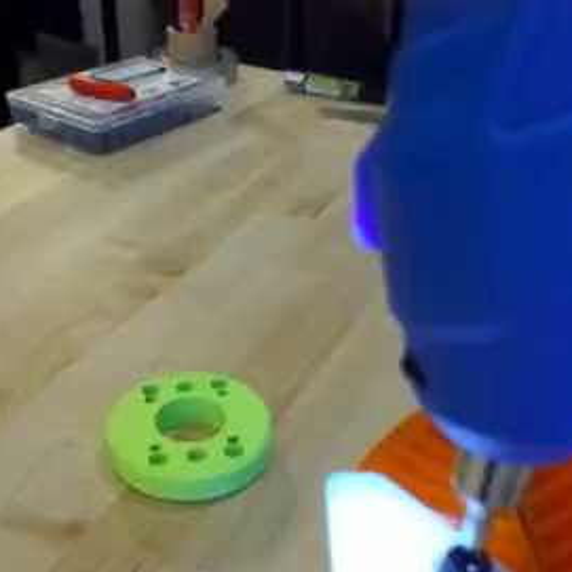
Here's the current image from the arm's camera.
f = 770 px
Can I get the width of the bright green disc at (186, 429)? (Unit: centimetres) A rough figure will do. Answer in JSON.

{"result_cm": 9}

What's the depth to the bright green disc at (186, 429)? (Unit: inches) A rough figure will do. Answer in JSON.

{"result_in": 17}

